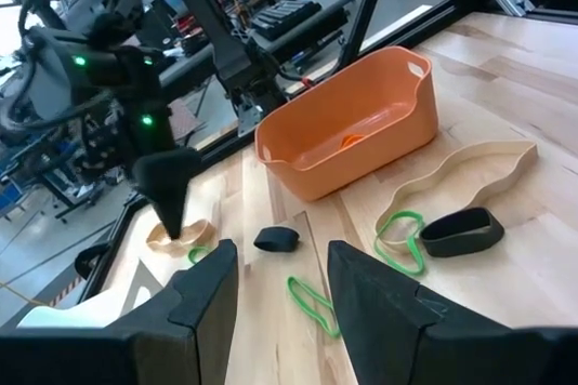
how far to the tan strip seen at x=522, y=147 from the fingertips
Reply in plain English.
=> The distance from the fingertips to the tan strip seen at x=522, y=147 is 30.1 cm.
